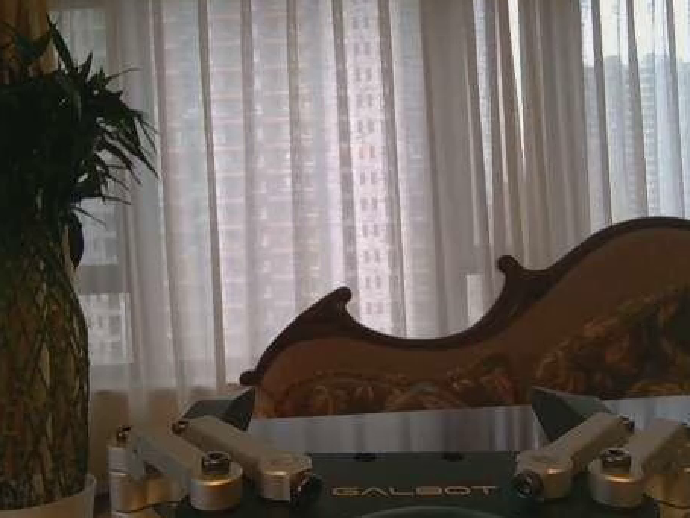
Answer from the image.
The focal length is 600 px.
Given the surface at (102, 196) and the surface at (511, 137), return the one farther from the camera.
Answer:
the surface at (511, 137)
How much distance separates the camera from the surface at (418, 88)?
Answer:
about 254 cm
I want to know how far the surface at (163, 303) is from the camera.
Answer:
about 255 cm
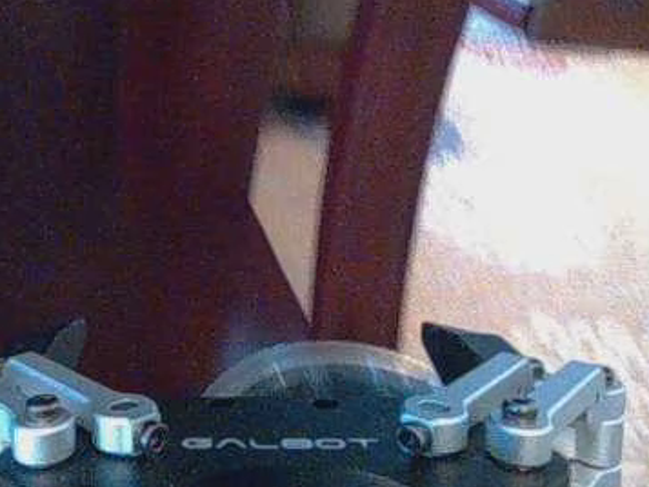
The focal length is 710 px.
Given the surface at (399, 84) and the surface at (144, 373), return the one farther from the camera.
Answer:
the surface at (144, 373)
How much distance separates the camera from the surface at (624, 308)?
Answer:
about 105 cm
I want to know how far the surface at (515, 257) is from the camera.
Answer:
about 110 cm
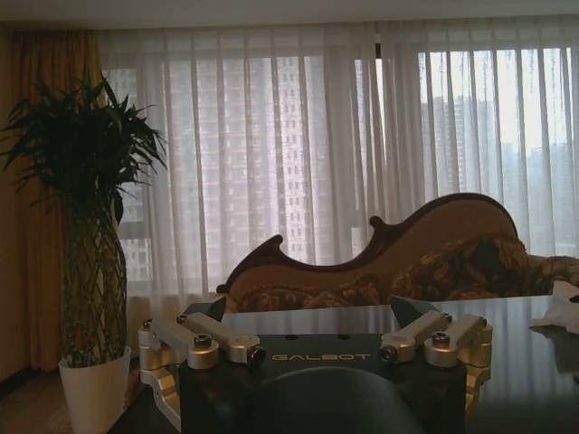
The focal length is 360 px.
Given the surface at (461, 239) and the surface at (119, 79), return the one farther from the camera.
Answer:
the surface at (119, 79)
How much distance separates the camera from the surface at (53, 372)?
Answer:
about 238 cm
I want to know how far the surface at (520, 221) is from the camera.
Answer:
about 259 cm
